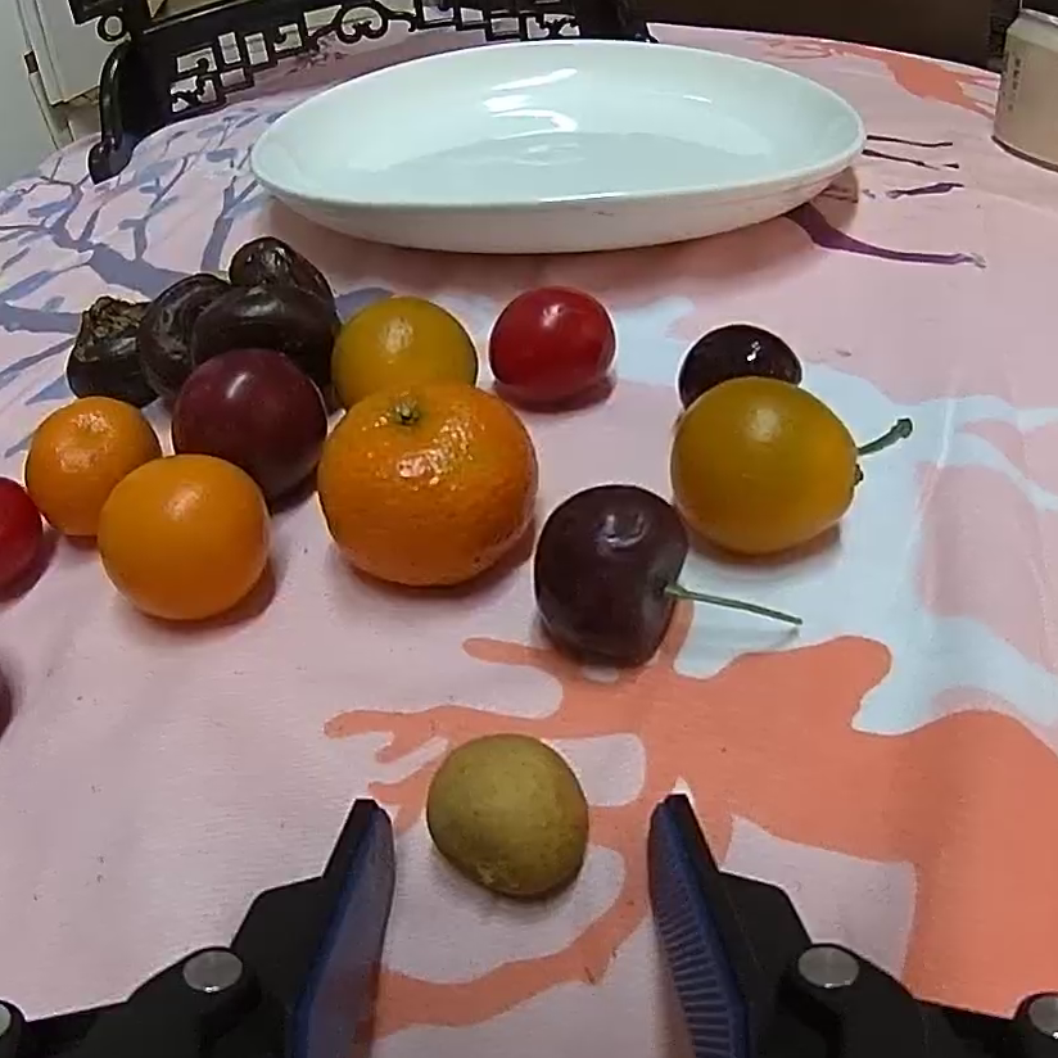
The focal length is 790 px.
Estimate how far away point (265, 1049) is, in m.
0.067
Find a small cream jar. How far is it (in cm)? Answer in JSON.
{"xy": [1053, 104], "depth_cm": 28.6}
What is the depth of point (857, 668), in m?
0.142
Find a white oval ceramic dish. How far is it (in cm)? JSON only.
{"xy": [559, 149], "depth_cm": 31.2}
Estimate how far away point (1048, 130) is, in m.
0.299
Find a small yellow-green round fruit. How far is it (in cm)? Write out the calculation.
Pixel: (510, 813)
Endpoints: (507, 733), (507, 899)
Span in pixels = 899 − 733 = 166 px
True span ≈ 2.5 cm
Depth = focal length × true span ÷ span in pixels = 790 × 2.5 ÷ 166 = 11.9 cm
